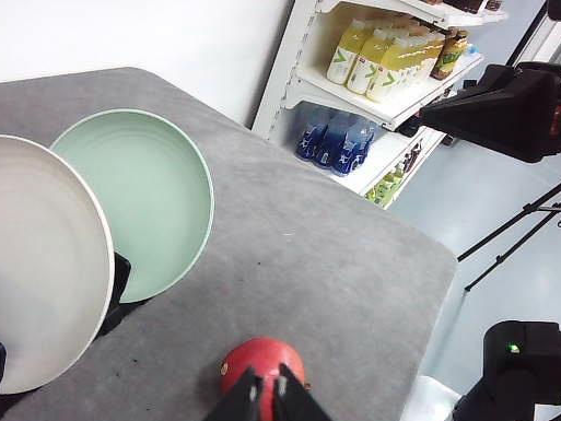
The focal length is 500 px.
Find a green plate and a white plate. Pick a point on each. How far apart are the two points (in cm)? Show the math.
Green plate: at (145, 172), depth ≈ 54.2 cm
White plate: at (7, 234), depth ≈ 41.9 cm
Gap in the image plane ≈ 11.4 cm
Depth gap = 54.2 - 41.9 = 12.3 cm
Distance = √(gap in the image plane² + depth gap²) = √(11.4² + 12.3²) = 16.8 cm
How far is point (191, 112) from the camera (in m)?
1.036
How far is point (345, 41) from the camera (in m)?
1.652
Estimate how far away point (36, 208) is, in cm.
41.1
